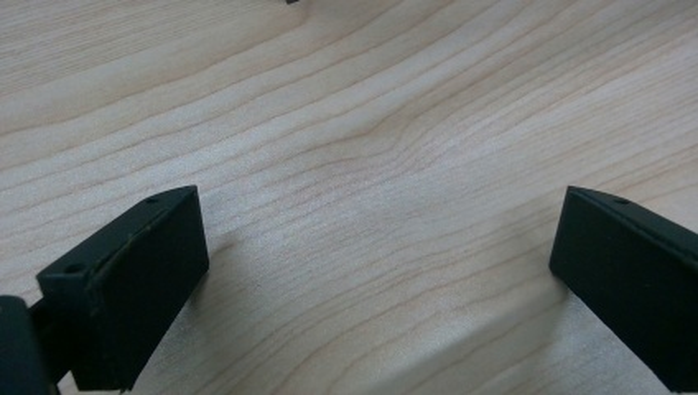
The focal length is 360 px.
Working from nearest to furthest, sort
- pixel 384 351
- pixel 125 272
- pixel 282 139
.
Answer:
pixel 125 272, pixel 384 351, pixel 282 139

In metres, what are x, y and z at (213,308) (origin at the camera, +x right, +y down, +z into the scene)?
(-0.041, 0.033, 0.107)

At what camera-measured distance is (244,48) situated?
156mm

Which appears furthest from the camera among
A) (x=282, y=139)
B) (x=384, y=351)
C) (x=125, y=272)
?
(x=282, y=139)

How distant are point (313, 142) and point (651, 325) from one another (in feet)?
0.36

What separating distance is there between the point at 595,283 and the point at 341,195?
0.264ft

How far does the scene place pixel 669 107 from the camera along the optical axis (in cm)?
14.9

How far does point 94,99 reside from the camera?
0.15 meters

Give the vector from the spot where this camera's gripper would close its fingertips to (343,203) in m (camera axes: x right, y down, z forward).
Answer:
(-0.012, -0.006, 0.016)

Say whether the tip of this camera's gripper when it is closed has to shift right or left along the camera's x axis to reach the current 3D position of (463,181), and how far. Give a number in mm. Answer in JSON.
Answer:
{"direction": "right", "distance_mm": 33}

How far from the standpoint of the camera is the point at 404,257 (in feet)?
0.40

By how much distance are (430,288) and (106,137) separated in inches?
5.31

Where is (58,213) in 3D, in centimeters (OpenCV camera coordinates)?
(-10.4, 0.5, 12.7)

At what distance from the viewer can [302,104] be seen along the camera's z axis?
0.15 meters

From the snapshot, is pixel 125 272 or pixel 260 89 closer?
pixel 125 272

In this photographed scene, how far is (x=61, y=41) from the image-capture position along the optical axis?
162 millimetres

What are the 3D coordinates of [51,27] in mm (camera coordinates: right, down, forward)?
(-137, -79, 163)

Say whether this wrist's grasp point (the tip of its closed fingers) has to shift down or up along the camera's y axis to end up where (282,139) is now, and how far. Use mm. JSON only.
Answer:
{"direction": "up", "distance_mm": 30}

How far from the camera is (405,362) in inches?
4.27

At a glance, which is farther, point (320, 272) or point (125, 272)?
point (320, 272)

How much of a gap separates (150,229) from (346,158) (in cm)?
8.0

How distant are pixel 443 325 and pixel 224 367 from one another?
0.07m

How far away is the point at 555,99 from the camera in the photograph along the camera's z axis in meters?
0.15

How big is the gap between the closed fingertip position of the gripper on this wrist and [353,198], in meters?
0.02

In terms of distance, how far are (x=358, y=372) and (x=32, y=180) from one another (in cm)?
13.6

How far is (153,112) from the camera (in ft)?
0.47

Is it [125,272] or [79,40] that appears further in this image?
[79,40]
